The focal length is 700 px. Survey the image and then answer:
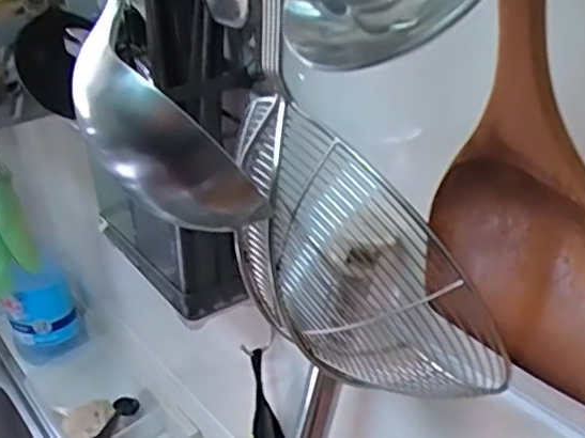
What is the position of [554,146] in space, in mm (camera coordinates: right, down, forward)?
(82, -23, 217)

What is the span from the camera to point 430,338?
0.33 m

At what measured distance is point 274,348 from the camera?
0.61 meters

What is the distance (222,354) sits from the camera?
3.540 ft

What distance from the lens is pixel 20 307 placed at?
3.266 ft

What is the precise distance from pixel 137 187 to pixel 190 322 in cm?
24.4

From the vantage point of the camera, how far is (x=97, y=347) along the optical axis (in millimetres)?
1049

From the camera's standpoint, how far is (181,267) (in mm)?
490

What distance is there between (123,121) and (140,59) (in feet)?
0.80

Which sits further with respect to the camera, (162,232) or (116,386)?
(116,386)

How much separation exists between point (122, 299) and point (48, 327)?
112 millimetres

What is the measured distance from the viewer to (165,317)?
3.395 ft

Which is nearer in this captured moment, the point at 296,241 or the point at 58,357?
the point at 296,241

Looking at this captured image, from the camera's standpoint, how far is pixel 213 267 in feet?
1.62

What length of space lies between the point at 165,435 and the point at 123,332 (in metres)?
0.19

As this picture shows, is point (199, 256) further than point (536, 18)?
Yes

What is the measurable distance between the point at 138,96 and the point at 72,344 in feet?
2.85

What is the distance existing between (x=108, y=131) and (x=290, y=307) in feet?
0.34

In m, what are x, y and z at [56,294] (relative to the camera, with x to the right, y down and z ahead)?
(-0.354, 0.113, 1.046)

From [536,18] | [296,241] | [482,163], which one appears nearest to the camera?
[536,18]

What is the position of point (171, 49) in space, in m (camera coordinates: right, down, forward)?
(-0.086, -0.121, 0.498)

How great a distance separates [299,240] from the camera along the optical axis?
11.18 inches

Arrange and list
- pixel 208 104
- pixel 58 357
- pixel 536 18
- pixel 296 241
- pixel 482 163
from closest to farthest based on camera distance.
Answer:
pixel 536 18
pixel 482 163
pixel 296 241
pixel 208 104
pixel 58 357
